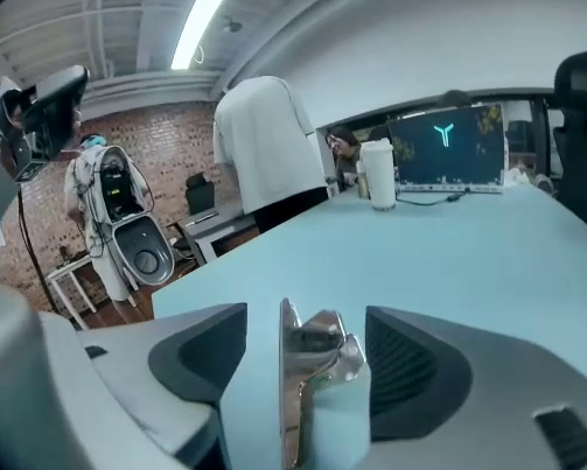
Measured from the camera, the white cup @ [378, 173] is 54 cm away.
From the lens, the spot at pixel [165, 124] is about 365 cm away.
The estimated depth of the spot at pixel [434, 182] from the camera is 60 cm.
